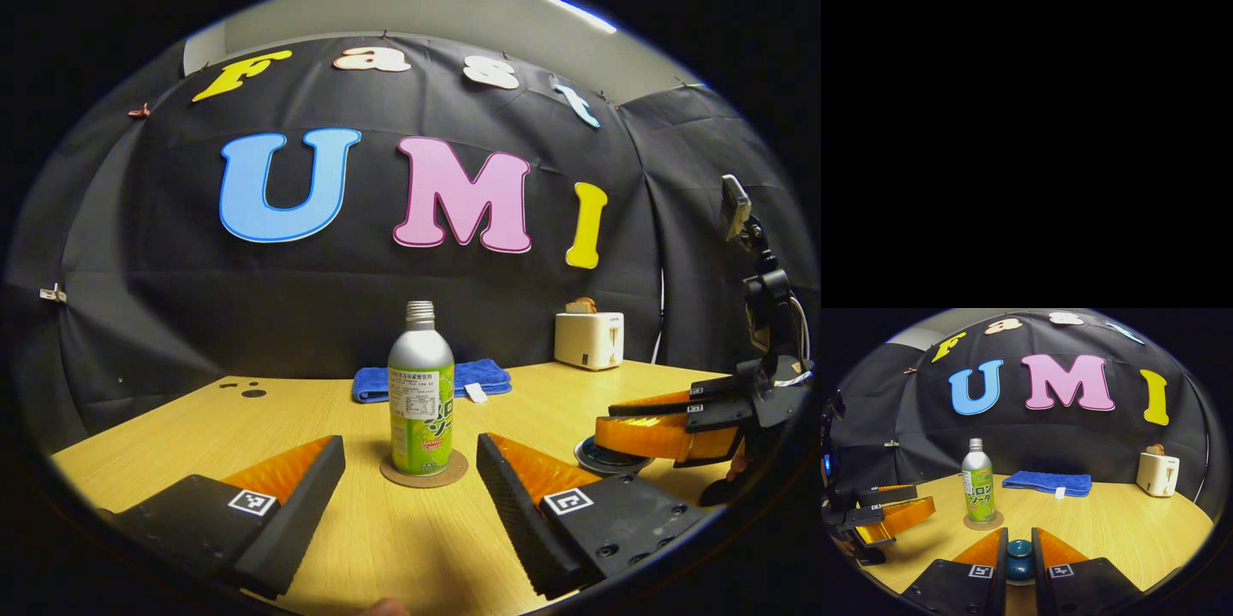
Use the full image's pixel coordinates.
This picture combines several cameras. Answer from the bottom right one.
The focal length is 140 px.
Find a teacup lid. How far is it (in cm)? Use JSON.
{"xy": [1020, 563], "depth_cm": 8.6}
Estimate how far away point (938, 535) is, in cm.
22.9
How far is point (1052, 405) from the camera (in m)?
0.530
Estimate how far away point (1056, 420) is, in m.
0.555
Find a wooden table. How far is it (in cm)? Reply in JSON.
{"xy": [1123, 526], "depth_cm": 23.2}
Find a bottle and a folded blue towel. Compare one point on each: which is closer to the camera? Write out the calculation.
Bottle: pixel (977, 482), depth ≈ 27.5 cm
Folded blue towel: pixel (1048, 482), depth ≈ 58.7 cm
Comparison: 27.5 < 58.7
Closer: bottle
